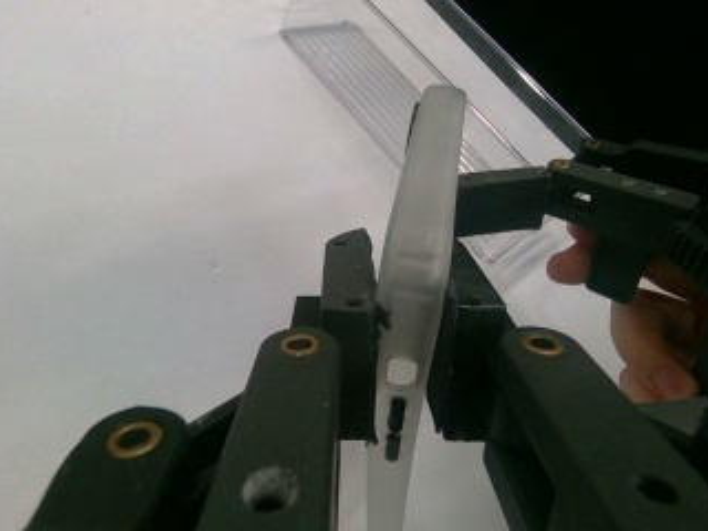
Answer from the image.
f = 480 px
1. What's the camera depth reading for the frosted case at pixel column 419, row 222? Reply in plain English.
Roughly 85 millimeters.
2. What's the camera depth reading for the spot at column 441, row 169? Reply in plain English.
Roughly 95 millimeters.
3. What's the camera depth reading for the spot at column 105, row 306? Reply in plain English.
Roughly 211 millimeters.
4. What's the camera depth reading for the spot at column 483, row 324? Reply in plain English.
Roughly 79 millimeters.
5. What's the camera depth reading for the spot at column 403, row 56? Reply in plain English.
Roughly 444 millimeters.
